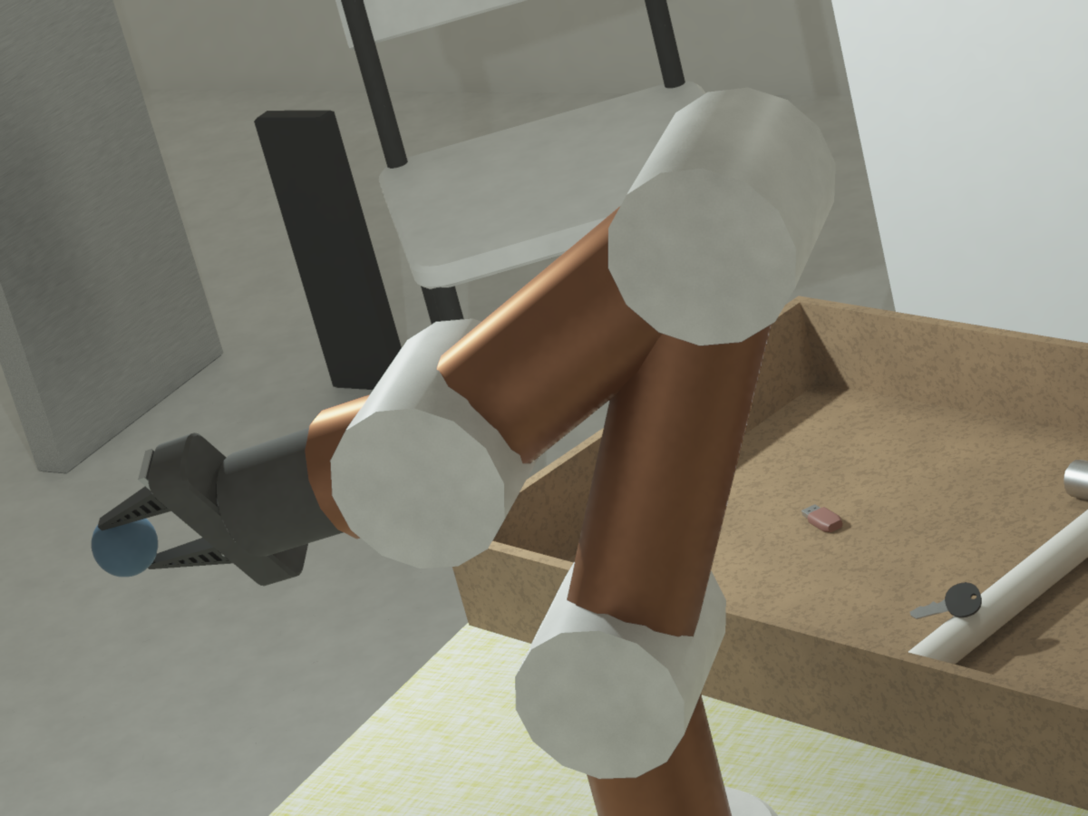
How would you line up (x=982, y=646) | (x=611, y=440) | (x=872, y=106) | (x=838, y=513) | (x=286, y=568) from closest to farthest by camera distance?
(x=611, y=440), (x=286, y=568), (x=982, y=646), (x=838, y=513), (x=872, y=106)

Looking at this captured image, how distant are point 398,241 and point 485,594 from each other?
283.9cm

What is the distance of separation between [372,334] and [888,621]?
2.386 meters

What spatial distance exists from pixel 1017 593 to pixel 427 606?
1842 millimetres

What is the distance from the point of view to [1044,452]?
2.153 meters

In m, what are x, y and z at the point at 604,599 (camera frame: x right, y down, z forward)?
(0.034, 0.107, 1.641)

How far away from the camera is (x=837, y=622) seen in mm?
2006

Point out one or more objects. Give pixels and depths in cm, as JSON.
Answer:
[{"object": "plug", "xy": [822, 519], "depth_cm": 212.4}, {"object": "key", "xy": [953, 603], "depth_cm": 192.6}]

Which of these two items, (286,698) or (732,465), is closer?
(732,465)

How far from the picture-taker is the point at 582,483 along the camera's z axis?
2179 mm

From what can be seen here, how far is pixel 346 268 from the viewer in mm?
4276

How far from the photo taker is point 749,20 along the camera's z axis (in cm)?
505.6

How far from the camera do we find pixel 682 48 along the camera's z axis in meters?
5.169

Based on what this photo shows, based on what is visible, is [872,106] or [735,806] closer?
[735,806]

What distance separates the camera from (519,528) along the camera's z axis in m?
2.140

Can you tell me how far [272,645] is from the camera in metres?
3.729

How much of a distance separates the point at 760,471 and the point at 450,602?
152.3 centimetres

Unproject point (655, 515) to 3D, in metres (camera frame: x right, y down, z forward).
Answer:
(0.061, 0.059, 1.603)
